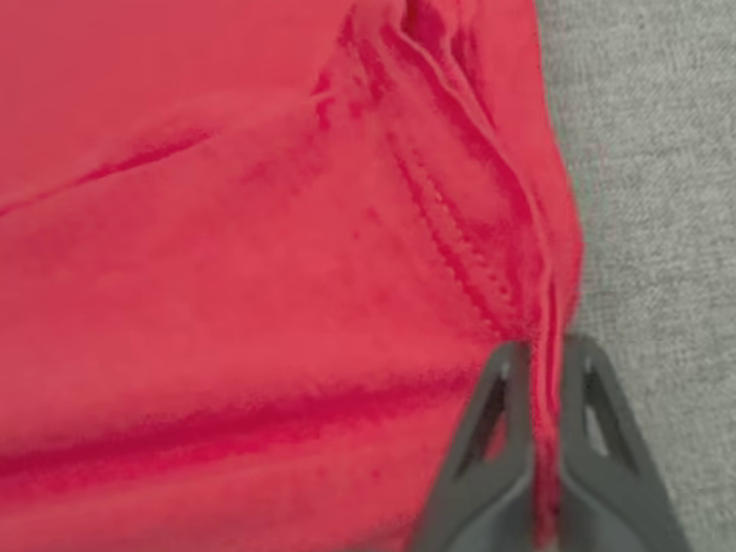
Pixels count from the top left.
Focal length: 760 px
Prompt: What's the camera depth reading for point x=425, y=376, in centimeters?
Response: The distance between the lens and point x=425, y=376 is 11.0 cm.

Prompt: Which of point x=27, y=108 and point x=525, y=284 is at the front, depth-wise?
Response: Comparing how far point x=27, y=108 and point x=525, y=284 are from the camera, the nearer is point x=525, y=284.

Prompt: Depth order question: does point x=329, y=65 come after point x=204, y=380 going away from the camera? Yes or no?
Response: yes

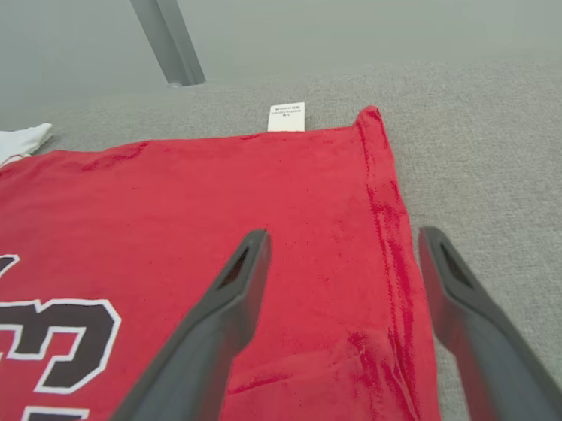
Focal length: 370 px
Prompt: What's the camera depth reading for the garment located at x=149, y=219, in centimeters?
Response: The distance between the lens and the garment located at x=149, y=219 is 23.5 cm.

Prompt: Which of point x=326, y=177 and point x=318, y=374 is at the front, depth-wise?
Response: Comparing how far point x=326, y=177 and point x=318, y=374 are from the camera, the nearer is point x=318, y=374.

Prompt: Depth order question: does point x=220, y=78 come after point x=340, y=113 going away from the camera? Yes or no?
Response: yes

